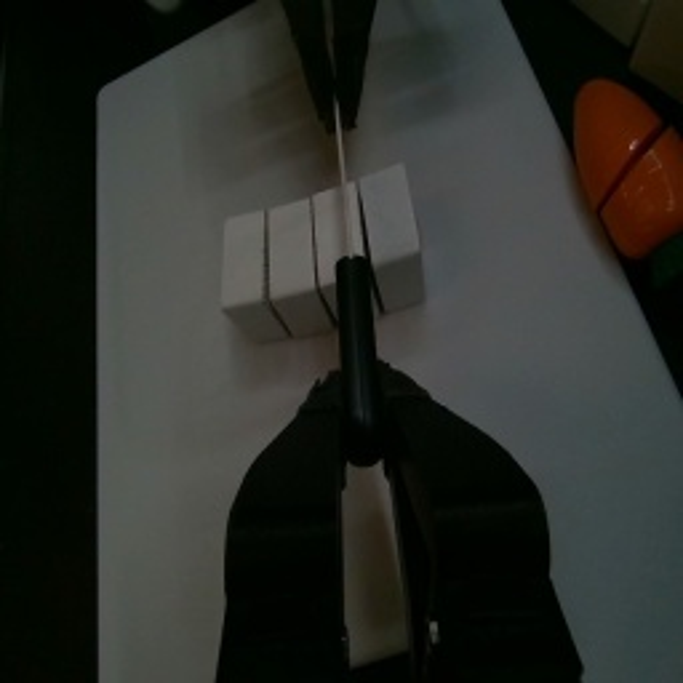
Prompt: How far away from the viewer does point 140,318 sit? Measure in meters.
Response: 0.24

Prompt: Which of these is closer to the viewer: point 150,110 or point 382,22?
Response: point 382,22

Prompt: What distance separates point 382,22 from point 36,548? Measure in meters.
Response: 0.29

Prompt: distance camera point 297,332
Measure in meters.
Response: 0.21

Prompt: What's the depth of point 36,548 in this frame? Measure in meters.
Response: 0.22

